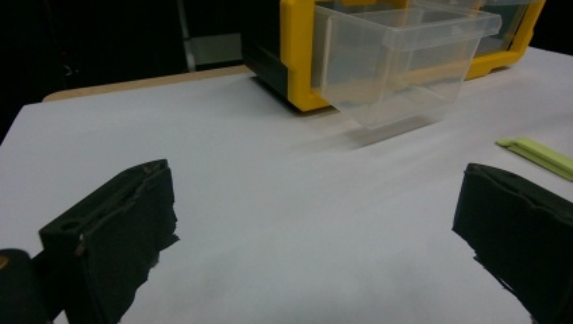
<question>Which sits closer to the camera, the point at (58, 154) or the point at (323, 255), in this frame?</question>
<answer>The point at (323, 255).</answer>
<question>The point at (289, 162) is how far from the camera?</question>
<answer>243 millimeters.</answer>
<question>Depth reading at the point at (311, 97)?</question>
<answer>298 millimeters.</answer>
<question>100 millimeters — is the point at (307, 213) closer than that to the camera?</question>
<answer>No.</answer>
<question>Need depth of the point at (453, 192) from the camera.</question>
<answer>214 millimeters.</answer>
